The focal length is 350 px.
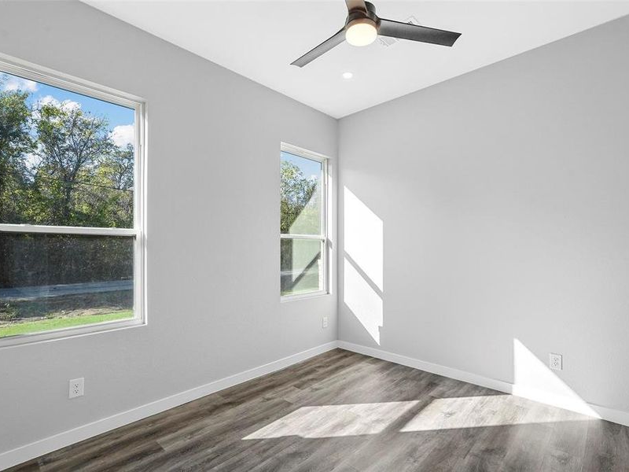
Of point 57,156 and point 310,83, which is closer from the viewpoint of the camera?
point 57,156

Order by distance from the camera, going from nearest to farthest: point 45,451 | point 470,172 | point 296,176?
point 45,451 < point 470,172 < point 296,176

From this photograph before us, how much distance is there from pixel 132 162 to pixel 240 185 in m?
0.97

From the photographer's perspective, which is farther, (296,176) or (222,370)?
(296,176)

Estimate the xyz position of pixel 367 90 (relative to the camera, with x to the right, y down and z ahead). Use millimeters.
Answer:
(568, -1555, 3683)

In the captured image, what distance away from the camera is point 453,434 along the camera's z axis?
7.98ft

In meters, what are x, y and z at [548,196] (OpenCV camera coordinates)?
(1.95, -0.33, 2.86)

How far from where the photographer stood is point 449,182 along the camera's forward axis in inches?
137

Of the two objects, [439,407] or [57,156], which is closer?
[57,156]

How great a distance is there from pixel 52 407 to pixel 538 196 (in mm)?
3916

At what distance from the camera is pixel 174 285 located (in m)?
2.87

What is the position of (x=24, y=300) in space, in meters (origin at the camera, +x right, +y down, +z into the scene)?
(-1.82, 0.41, 2.20)

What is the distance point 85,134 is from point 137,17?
3.09 ft

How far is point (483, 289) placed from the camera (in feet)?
10.6

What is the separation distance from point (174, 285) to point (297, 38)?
2.24 m

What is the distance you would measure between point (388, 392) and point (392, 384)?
18cm

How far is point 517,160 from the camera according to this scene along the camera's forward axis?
3.03 m

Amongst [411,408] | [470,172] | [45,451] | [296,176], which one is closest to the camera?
[45,451]

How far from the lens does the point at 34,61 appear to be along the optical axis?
2.21 m

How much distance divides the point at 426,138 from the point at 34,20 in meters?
3.30

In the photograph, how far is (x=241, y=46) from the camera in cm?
290

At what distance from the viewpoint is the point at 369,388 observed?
3.22m

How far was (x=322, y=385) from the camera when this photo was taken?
329cm
